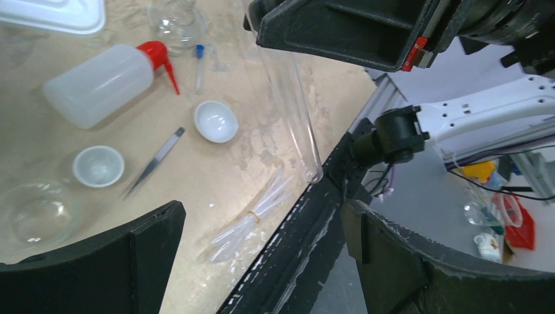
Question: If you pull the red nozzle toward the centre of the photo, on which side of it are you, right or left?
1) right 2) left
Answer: 1

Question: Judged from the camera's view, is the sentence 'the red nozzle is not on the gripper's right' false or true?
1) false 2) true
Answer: 2

